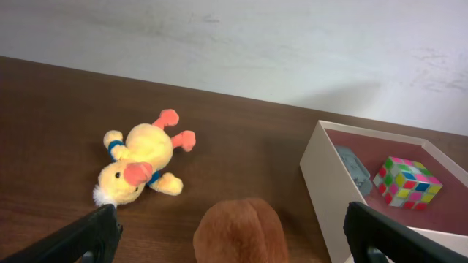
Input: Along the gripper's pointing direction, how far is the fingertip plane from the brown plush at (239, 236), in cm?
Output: 6.1 cm from the fingertips.
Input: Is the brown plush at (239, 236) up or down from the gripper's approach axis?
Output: It's down.
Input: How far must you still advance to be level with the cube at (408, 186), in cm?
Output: 20.5 cm ahead.
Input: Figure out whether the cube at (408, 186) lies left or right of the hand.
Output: My answer: right.
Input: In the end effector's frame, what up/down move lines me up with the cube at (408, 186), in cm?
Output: Shift 15.2 cm down.
